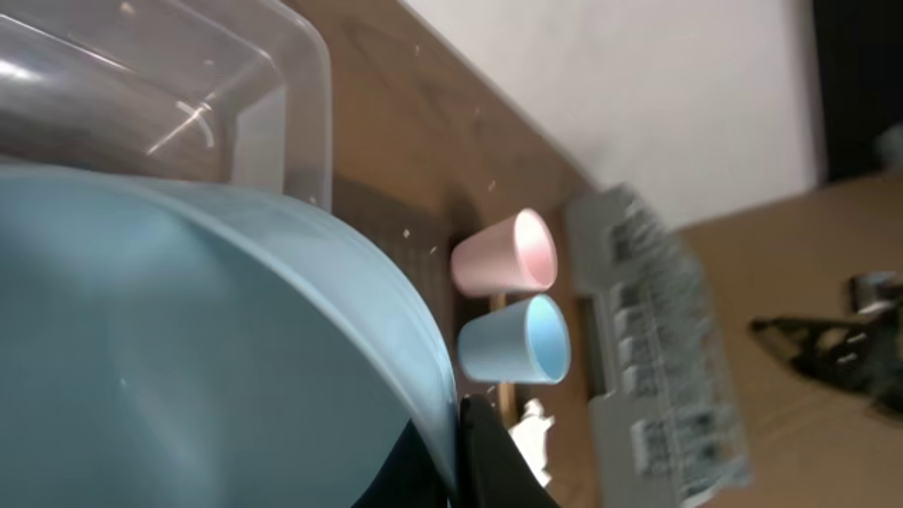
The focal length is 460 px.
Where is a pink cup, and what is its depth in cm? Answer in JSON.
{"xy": [502, 260], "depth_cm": 41.0}
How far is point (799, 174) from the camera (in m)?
0.942
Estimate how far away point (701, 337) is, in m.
0.981
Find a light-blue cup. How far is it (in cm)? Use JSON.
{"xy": [512, 340], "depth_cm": 38.5}
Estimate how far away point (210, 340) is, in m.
0.132
